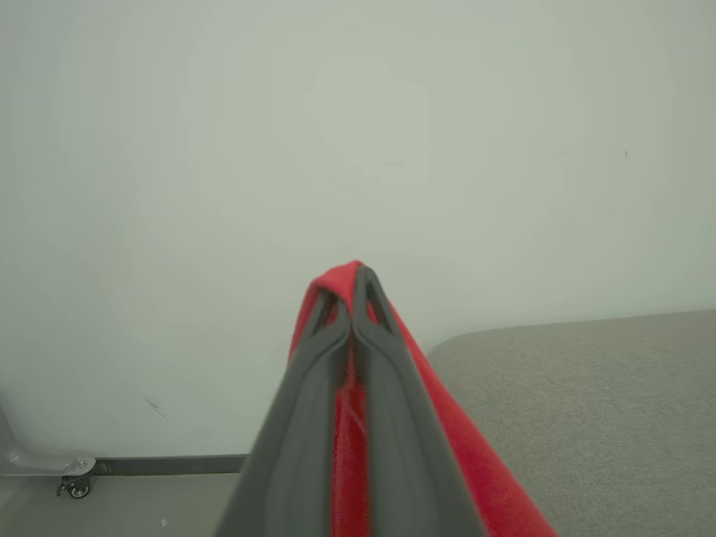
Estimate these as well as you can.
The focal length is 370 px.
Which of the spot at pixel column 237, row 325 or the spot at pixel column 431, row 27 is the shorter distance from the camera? The spot at pixel column 431, row 27
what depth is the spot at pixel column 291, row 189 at About 573 millimeters
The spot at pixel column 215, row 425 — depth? About 726 millimeters
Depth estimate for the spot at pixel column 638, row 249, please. About 600 millimeters
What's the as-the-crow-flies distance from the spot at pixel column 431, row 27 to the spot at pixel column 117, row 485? About 1023 millimeters
